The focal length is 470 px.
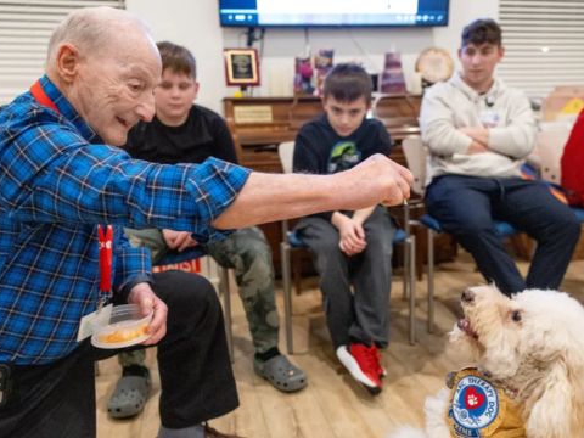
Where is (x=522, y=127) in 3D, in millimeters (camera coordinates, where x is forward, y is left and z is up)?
(2215, -1100, 438)

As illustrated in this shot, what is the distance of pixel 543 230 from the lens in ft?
6.63

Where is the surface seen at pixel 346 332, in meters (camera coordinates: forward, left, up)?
(1.94, -0.22, -0.47)

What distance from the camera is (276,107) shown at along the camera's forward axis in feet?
11.0

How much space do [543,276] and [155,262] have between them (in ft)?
5.30

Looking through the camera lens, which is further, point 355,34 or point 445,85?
point 355,34

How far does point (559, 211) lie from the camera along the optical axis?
2017mm

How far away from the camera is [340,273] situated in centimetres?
188

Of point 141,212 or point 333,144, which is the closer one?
point 141,212

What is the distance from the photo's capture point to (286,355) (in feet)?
7.05

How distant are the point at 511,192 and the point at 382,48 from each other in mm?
1979

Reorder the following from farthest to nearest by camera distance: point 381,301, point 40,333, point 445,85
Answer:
point 445,85
point 381,301
point 40,333

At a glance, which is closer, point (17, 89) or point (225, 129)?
point (225, 129)

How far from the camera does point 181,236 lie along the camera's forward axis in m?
1.84

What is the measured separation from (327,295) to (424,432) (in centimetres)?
75

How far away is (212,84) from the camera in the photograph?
11.3 ft

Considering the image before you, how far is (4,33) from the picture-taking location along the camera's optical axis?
3.27 metres

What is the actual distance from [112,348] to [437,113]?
179 centimetres

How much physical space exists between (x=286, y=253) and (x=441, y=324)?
36.6 inches

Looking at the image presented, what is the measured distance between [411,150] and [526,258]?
1.35m

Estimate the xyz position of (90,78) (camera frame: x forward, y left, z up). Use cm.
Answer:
(87, 36, 25)

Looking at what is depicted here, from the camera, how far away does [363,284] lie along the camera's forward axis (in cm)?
189

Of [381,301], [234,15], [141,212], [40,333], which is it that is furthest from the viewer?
[234,15]
